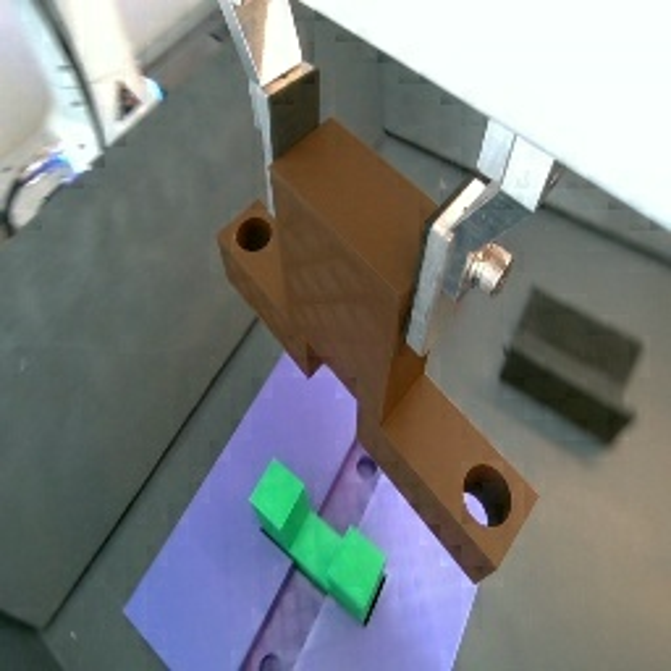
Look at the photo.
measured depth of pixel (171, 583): 33.0 cm
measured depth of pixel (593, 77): 5.8 cm
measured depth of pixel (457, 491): 18.0 cm
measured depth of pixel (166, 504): 41.5 cm
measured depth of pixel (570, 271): 52.0 cm
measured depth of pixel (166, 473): 43.0 cm
